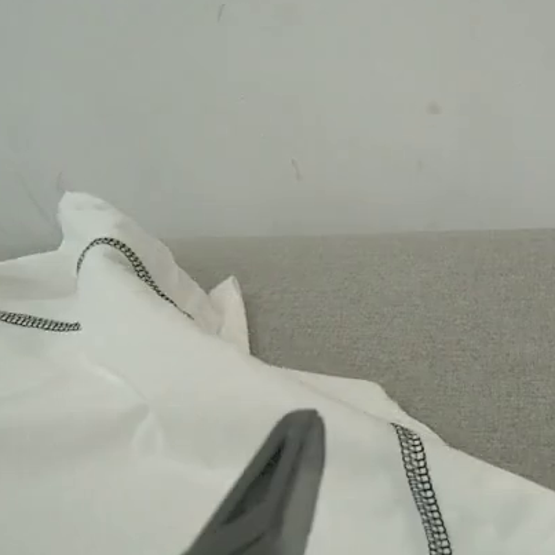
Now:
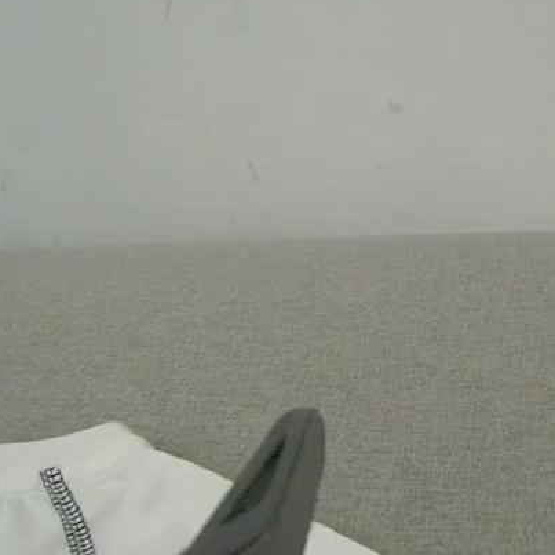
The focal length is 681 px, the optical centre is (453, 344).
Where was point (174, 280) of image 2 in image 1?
[225, 270]
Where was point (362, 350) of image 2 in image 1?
[408, 335]
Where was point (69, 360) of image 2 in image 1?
hidden
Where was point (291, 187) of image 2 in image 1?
[330, 184]
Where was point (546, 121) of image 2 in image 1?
out of view
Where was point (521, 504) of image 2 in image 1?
out of view
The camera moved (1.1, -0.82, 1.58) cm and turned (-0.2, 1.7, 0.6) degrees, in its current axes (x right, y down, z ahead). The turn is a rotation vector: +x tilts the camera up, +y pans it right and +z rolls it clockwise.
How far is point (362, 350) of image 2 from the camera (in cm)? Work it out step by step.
Same point in image 1: (408, 335)
Lens distortion: small
Without the rotation = (408, 335) rotated by (0.2, -1.7, -0.6) degrees = (388, 333)
Disparity in x = 388 - 362 = 26 px
Pixels from centre = 388 - 453 = -65 px
Depth = (focal length × move right - pixels from centre × move ahead) / disparity = (681 × 1.1 - (-65) × 1.58) / 26 = (749.1 - (-102.7)) / 26 = 851.8 / 26 = 32.8 cm
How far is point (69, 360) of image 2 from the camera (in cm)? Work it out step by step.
Same point in image 1: hidden, so can't triangulate
Estimated depth ≈ 33.8 cm
